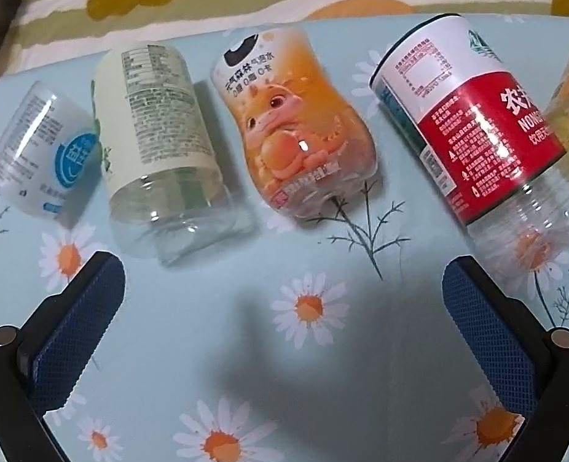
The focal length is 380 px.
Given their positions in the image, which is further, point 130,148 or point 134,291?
point 134,291

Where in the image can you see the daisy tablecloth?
(289, 387)

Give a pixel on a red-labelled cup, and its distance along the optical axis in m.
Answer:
(479, 135), 0.143 m

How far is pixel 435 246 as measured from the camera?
194 mm

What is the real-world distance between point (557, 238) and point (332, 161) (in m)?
0.15

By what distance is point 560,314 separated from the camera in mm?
174

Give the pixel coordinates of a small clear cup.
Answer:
(43, 154)

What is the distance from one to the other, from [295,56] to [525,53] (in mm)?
166

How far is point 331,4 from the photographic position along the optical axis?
0.37m

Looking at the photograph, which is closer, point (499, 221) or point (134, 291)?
point (499, 221)

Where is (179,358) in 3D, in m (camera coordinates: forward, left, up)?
(0.208, 0.060, -0.077)

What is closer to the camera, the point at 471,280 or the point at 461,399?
the point at 471,280

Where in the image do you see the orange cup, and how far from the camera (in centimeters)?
(295, 135), 15.4 centimeters

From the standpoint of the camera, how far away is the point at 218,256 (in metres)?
0.21

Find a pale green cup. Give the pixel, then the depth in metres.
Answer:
(160, 148), 0.164 metres

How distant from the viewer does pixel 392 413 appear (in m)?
0.18

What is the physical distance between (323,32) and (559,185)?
183mm

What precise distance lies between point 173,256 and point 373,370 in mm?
129

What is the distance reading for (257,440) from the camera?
194 mm

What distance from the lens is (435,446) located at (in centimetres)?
17.7

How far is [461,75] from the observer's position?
0.470ft

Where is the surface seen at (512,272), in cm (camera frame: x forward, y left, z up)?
(18.4, -12.5, -2.9)
